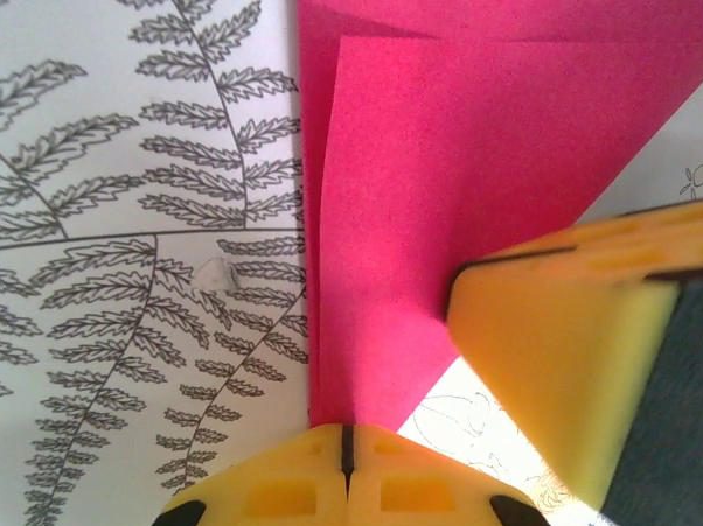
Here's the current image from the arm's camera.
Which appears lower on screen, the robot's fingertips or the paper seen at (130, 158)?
The robot's fingertips are lower in the picture.
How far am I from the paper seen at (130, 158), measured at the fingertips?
0.067 m, roughly.
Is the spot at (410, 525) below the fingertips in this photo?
Yes.
